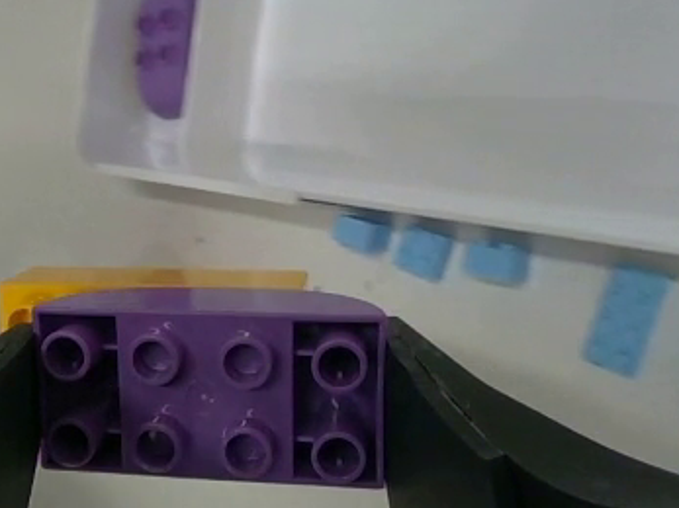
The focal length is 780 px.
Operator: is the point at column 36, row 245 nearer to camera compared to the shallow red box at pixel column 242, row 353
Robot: No shallow red box in view, so I can't say.
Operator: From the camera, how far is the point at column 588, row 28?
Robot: I'd say 24.7cm.
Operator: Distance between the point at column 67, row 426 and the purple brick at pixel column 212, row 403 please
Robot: About 2.8cm.
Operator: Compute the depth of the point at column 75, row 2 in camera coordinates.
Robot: About 40.9cm.
